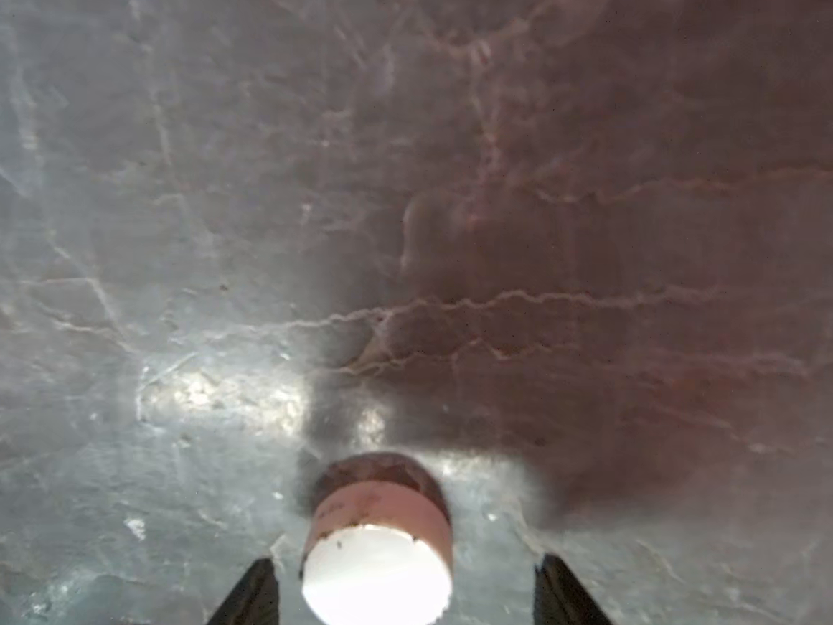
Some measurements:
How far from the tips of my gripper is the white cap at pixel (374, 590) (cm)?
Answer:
0.7 centimetres
